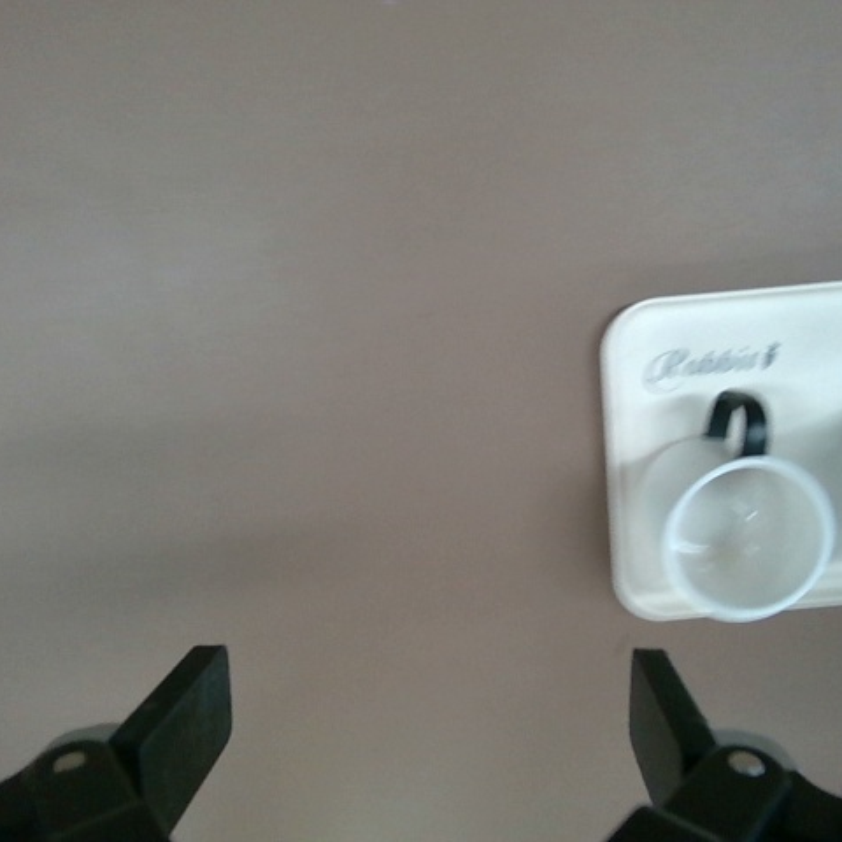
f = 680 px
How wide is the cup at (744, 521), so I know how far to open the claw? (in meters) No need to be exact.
Somewhere near 0.09 m.

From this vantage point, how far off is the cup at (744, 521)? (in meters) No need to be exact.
I'd estimate 0.47 m.

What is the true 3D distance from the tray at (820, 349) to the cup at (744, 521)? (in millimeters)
That's roughly 125 mm.

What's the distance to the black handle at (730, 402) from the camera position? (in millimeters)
Estimated at 425 mm.

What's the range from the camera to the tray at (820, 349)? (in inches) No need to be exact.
It's about 17 in away.

